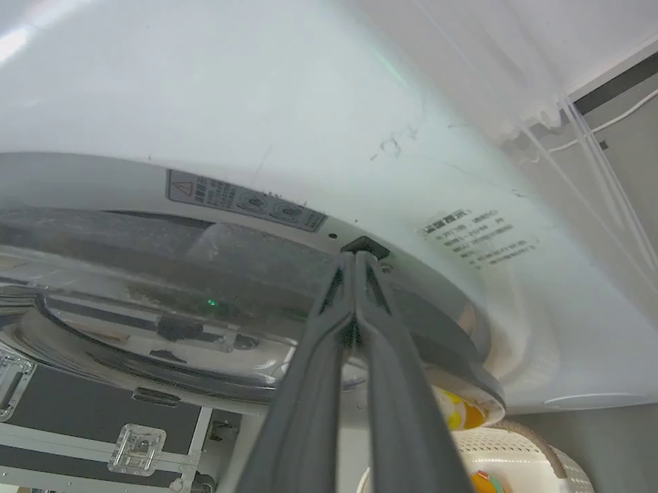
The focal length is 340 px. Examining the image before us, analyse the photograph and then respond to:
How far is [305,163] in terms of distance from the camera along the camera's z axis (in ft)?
0.395

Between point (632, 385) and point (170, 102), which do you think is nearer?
point (170, 102)

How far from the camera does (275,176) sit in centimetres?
12.7

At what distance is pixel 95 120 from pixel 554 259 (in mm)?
193

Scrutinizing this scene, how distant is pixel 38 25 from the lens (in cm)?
9.1

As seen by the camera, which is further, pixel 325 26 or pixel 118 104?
pixel 118 104

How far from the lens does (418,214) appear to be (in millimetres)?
135

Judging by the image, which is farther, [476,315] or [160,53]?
[476,315]

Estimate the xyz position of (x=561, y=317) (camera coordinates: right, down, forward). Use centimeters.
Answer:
(13.9, 4.3, 19.5)

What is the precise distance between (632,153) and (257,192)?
700 mm

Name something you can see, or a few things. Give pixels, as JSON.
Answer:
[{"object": "door", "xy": [114, 254]}]

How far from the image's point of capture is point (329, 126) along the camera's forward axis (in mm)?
106

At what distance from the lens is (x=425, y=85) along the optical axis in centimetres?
9.5

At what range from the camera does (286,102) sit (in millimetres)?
102

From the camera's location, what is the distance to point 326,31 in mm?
84

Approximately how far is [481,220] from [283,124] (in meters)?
0.085

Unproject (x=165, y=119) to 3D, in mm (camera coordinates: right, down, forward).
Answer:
(-54, -42, 112)

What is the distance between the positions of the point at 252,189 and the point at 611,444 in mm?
563
